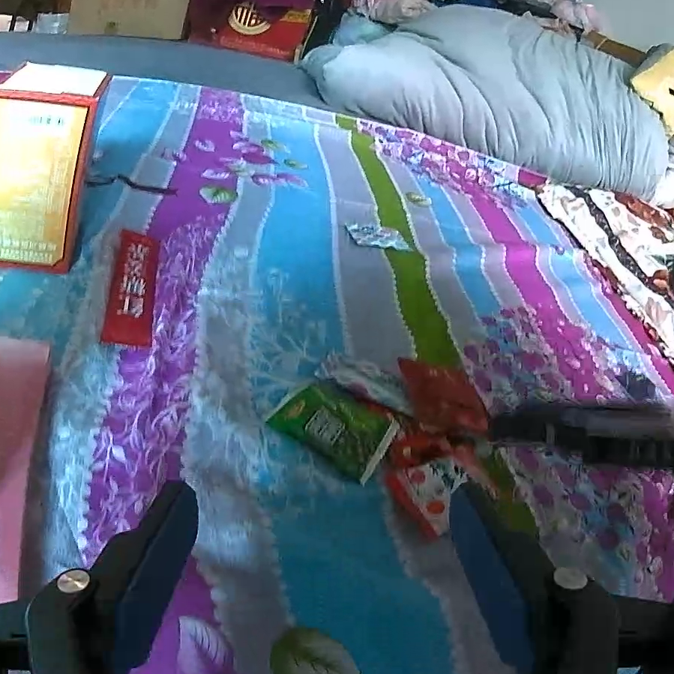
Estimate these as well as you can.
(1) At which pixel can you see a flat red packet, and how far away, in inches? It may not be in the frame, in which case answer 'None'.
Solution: (131,288), 12.4 inches
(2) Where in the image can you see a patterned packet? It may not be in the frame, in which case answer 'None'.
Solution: (375,237)
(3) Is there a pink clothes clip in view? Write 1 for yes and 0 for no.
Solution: 0
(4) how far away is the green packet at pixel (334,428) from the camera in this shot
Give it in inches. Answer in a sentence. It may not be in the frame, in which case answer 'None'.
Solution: I'd say 11.3 inches.
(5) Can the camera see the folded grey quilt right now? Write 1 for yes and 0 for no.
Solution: 1
